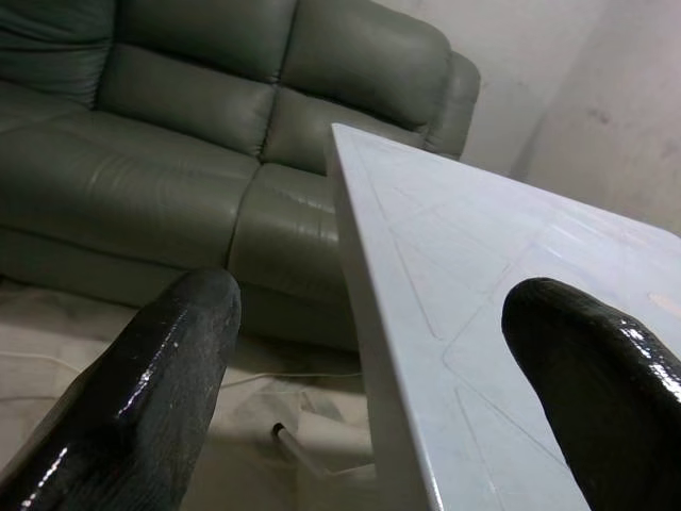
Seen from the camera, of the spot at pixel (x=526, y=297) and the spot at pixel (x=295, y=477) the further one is the spot at pixel (x=295, y=477).
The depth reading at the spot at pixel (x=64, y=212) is eighty-nine centimetres.
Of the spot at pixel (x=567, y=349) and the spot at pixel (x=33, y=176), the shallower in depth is the spot at pixel (x=567, y=349).
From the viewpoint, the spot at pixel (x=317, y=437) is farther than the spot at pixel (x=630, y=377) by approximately ninety-six centimetres.
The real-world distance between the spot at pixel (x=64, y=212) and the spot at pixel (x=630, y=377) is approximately one hundred four centimetres.
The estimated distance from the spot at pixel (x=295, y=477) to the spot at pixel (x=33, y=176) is eighty-one centimetres.
